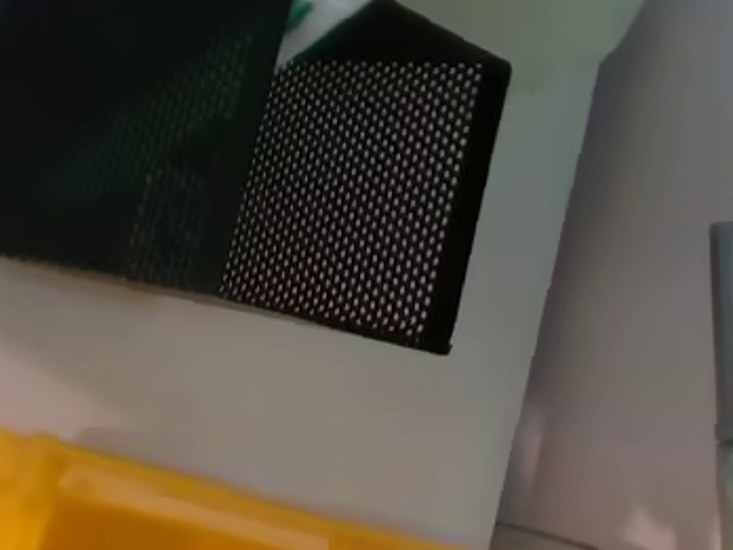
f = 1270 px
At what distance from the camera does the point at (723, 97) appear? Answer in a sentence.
The point at (723, 97) sits 48.0 cm from the camera.
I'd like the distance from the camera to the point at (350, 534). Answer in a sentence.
In camera coordinates, the point at (350, 534) has a depth of 26.5 cm.
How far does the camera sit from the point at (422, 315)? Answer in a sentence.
The point at (422, 315) appears at a camera distance of 29.8 cm.
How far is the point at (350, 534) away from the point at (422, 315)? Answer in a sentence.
Taking depth into account, the point at (350, 534) and the point at (422, 315) are 5.6 cm apart.
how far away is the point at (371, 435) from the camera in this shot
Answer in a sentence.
Looking through the camera, the point at (371, 435) is about 43.7 cm away.
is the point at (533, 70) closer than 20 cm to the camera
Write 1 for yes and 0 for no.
0
